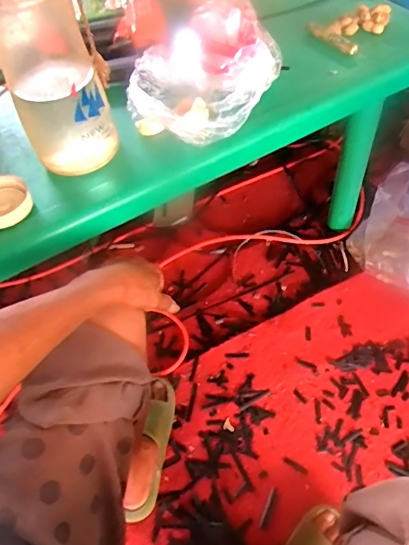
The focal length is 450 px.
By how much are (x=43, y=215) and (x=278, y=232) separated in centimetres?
69.8

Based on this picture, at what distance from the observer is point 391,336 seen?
931 millimetres

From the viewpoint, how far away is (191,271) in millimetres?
1074

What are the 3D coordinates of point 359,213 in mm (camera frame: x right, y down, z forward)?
(387, -148, 1105)

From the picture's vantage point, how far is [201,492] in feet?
2.622

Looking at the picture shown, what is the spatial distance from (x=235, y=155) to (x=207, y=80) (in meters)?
0.122

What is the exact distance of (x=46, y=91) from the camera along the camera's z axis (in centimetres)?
49.6

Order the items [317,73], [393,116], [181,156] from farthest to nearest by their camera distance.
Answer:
1. [393,116]
2. [317,73]
3. [181,156]

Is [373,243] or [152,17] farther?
[373,243]

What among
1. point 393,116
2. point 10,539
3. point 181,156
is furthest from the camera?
point 393,116

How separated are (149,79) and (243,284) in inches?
21.61

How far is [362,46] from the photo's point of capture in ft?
2.239

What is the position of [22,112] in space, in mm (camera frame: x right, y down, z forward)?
(-206, -182, 508)

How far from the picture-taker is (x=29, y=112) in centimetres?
50.6

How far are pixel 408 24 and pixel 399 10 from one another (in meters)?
0.047

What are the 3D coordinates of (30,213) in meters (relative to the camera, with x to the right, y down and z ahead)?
(-0.202, -0.069, 0.527)

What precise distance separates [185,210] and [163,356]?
15.80 inches

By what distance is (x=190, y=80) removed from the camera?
61.6 centimetres

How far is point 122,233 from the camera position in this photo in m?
1.141

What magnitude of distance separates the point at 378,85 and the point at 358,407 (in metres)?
0.577

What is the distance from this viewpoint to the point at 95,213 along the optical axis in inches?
20.95

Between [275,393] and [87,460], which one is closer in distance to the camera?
[87,460]

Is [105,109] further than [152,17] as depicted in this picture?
No
